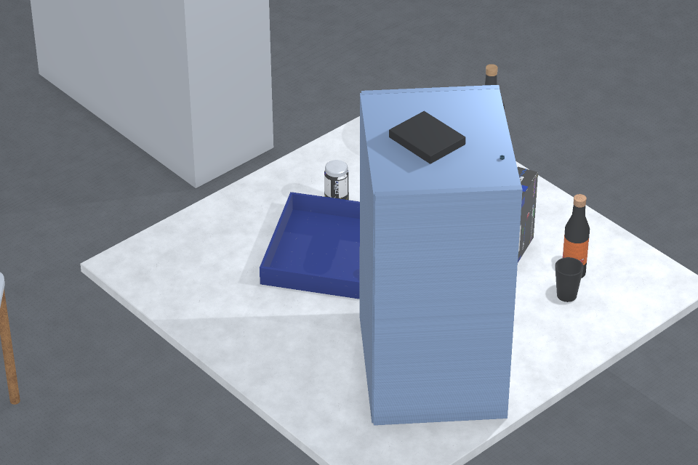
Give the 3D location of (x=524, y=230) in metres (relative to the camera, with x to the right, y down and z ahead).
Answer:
(0.432, -0.004, 5.008)

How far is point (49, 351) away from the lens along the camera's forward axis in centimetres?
582.7

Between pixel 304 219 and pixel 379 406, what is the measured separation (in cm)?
76.2

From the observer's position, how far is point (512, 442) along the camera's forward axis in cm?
553.9

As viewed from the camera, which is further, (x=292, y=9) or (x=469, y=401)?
(x=292, y=9)

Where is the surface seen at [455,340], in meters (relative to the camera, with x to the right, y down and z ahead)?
(0.232, 0.236, 4.446)

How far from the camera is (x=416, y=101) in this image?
14.565ft

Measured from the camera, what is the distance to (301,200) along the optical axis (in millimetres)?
5171

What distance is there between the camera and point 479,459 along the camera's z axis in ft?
18.006

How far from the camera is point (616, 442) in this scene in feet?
18.164

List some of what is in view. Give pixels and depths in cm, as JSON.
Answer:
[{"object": "jar", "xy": [337, 180], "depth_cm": 512.0}, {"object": "bottle", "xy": [577, 232], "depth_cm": 489.3}]

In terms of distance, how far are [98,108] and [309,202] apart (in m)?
1.708

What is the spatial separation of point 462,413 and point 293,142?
2.178 metres

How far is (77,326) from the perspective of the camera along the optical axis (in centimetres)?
591.0

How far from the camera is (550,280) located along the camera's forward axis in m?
4.980

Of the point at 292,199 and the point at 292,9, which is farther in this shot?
the point at 292,9

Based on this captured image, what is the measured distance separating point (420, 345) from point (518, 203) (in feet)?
1.416
